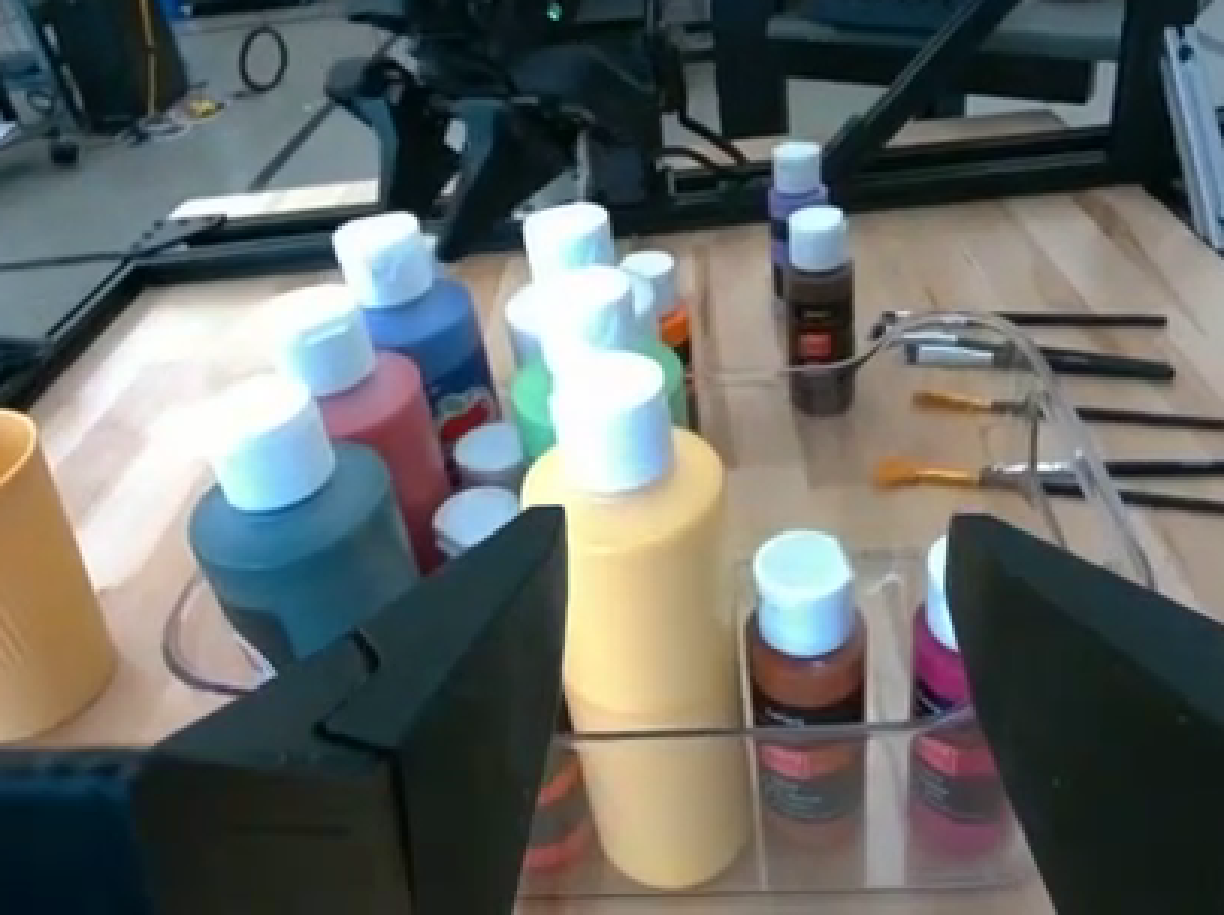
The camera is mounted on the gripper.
Would pushing the blue bottle seen at (415, 306) toward the yellow bottle seen at (633, 472) send it rightward in this image?
yes
Which way should I slide the picture under the crop box to centre the blue bottle seen at (415, 306), right or left?
right
If air were blown at the white cap seen at (805, 581) from the outside inward toward the photo's middle, which way would the white cap seen at (805, 581) be pushed, right or left?
left
To get the small brown bottle seen at (820, 285) out of the picture by the longest sideways route, do I slide it left or right?
left
If this photo were rotated 90 degrees clockwise, would the white cap seen at (805, 581) end up nearer the top or bottom?
bottom
False or true: from the camera, it is false that the yellow bottle seen at (633, 472) is right of the small brown bottle seen at (820, 285)?
true
